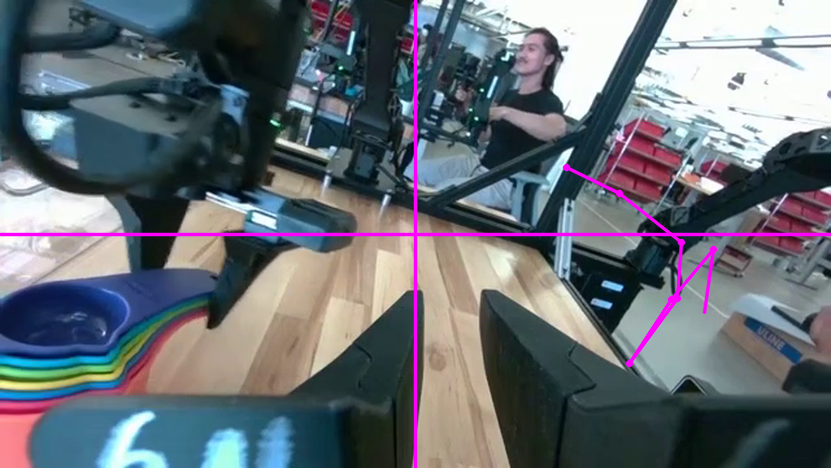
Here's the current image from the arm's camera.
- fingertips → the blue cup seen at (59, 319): 213mm.
